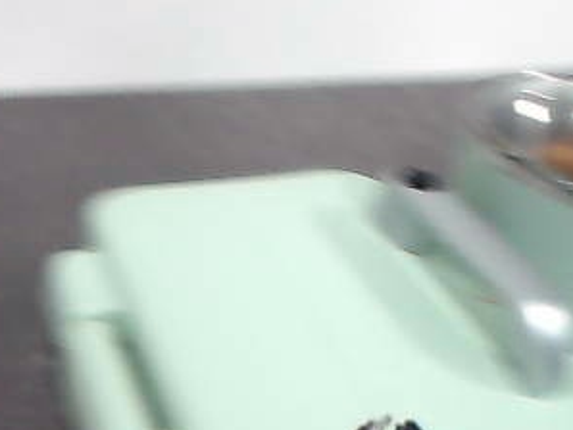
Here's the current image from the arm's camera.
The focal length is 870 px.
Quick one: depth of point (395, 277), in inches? About 16.1 in from the camera.
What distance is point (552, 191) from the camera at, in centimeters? Point (552, 191) sits about 39.3 cm away.
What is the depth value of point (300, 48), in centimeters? Approximately 82.3 cm.
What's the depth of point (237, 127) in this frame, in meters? The depth is 0.732 m.
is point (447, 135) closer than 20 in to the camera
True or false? false
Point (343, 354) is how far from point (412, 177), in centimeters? Roughly 10.6 cm.
